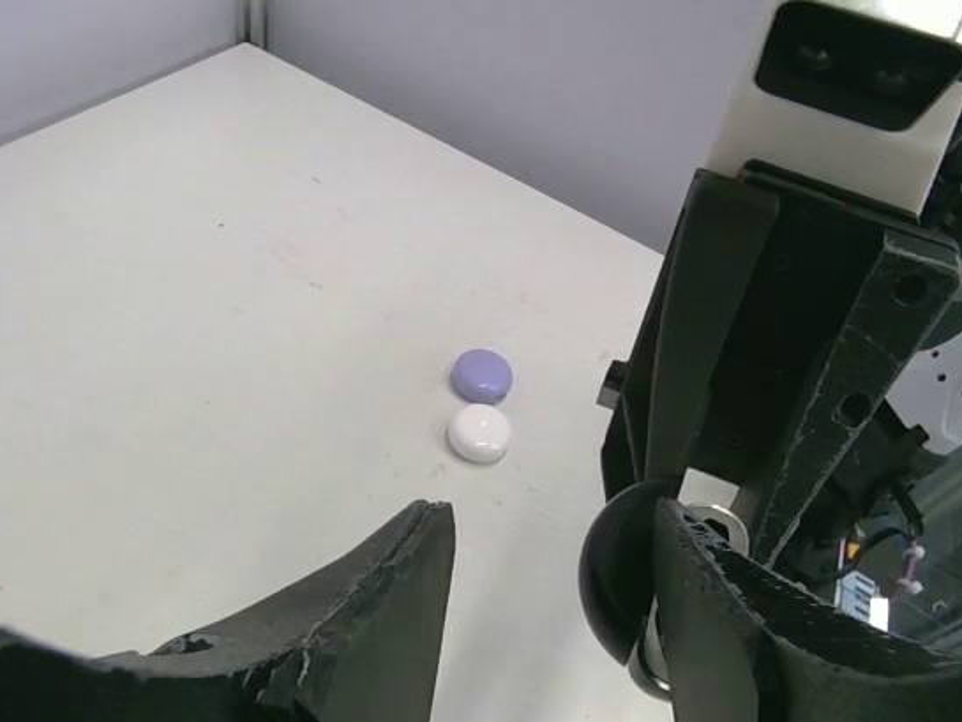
What about the purple puck, within 50cm of the jaw tips?
Options: Yes | No

Yes

